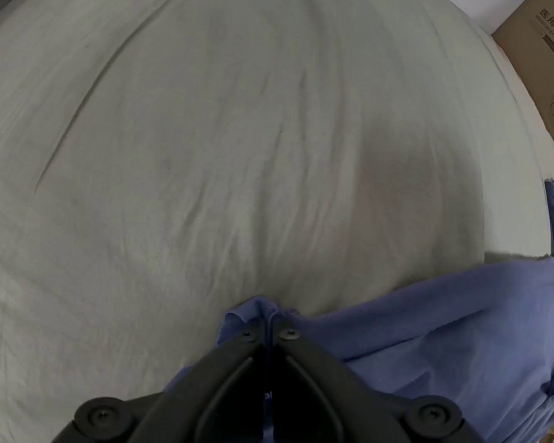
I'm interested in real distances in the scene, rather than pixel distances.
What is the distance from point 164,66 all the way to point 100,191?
0.08 meters

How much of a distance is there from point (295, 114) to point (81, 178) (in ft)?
0.36

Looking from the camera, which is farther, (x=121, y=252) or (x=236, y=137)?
(x=236, y=137)

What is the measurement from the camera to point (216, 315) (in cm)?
8.3

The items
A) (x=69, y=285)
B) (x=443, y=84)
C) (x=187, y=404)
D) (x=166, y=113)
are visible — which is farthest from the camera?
(x=443, y=84)

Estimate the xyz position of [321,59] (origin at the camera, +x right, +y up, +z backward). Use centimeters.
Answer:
(2.9, 10.4, -12.8)

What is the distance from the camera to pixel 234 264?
8.9 cm

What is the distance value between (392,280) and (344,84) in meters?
0.12

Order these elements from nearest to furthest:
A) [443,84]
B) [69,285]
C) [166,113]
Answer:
[69,285] < [166,113] < [443,84]

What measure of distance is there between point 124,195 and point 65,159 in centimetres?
4.4

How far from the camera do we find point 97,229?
80 mm

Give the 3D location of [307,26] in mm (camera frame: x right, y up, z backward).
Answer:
(24, 145, -137)

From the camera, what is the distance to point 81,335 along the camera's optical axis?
0.07m

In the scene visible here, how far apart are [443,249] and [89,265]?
17.5 cm

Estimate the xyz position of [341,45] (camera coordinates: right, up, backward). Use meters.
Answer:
(0.048, 0.127, -0.137)

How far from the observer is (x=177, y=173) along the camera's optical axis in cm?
9.3

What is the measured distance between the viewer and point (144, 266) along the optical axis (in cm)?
8.2

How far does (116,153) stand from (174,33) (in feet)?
0.31

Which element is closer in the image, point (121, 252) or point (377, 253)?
point (121, 252)

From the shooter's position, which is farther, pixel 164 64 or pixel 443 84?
pixel 443 84

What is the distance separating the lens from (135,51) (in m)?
0.10

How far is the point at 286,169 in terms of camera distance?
10.3cm

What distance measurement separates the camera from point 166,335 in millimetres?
77
